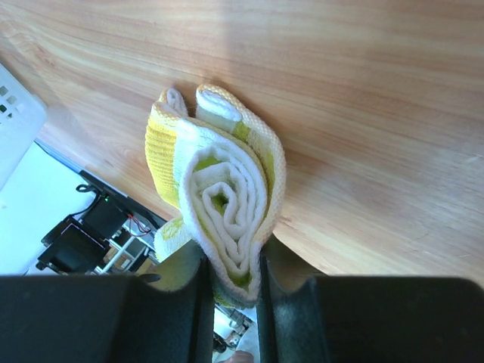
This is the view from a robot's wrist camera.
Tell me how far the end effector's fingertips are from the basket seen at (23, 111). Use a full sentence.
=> The gap between the jaw tips and the basket is about 27.8 cm.
